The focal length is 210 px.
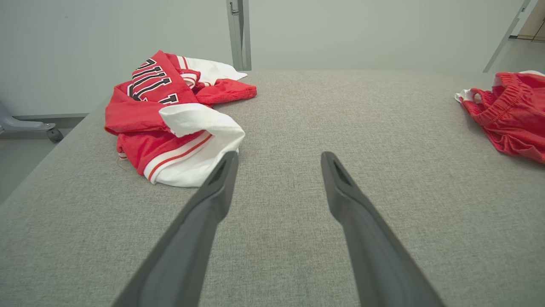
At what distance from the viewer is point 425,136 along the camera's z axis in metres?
0.25

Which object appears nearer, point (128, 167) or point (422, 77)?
point (128, 167)

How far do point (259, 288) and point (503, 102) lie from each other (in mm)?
336

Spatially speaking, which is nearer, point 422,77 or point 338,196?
point 338,196

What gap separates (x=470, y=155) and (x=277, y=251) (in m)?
0.25

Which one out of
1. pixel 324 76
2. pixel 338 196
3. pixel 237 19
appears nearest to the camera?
pixel 338 196

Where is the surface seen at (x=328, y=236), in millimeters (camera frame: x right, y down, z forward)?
(48, 74, 175)

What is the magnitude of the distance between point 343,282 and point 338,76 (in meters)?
0.35

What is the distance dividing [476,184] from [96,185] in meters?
0.39

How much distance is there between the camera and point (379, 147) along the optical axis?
0.24 m

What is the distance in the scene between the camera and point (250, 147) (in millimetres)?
239

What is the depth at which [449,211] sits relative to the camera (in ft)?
0.62

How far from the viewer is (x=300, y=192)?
0.20 metres

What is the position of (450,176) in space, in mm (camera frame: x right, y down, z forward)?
(186, 30, 213)

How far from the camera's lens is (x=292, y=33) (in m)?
0.66

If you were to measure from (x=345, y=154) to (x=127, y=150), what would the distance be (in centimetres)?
22.9

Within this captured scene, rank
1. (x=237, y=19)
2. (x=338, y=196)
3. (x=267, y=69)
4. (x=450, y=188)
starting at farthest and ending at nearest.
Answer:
(x=267, y=69), (x=237, y=19), (x=450, y=188), (x=338, y=196)

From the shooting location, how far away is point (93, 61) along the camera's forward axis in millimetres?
659

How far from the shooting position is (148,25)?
2.008 feet

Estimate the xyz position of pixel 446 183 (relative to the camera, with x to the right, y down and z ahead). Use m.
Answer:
(0.178, 0.036, 0.207)

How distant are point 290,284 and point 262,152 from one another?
12.7 centimetres

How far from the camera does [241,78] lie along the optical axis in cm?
39.7

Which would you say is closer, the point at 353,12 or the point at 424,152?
the point at 424,152
